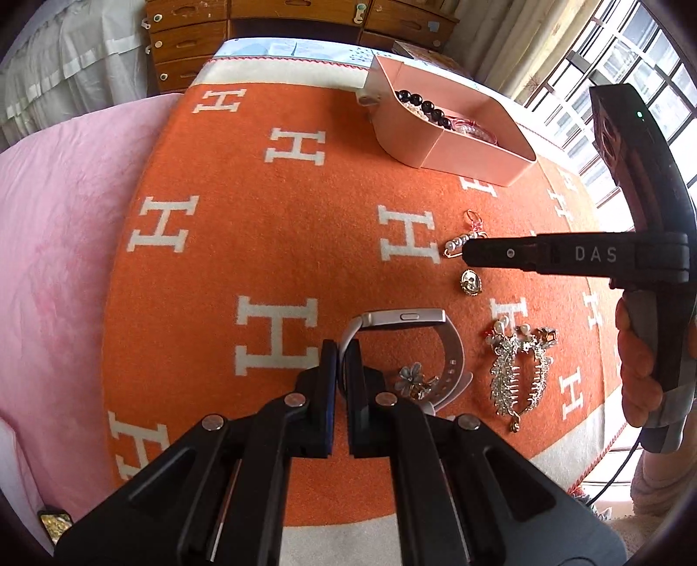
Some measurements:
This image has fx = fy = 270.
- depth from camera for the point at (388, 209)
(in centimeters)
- approximately 19.0cm
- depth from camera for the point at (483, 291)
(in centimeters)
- approximately 18.2cm
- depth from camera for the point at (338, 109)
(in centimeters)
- approximately 22.9cm
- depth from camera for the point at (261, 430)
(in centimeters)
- approximately 6.3cm
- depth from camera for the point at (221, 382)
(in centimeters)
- approximately 12.5cm
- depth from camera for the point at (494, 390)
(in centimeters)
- approximately 14.5cm
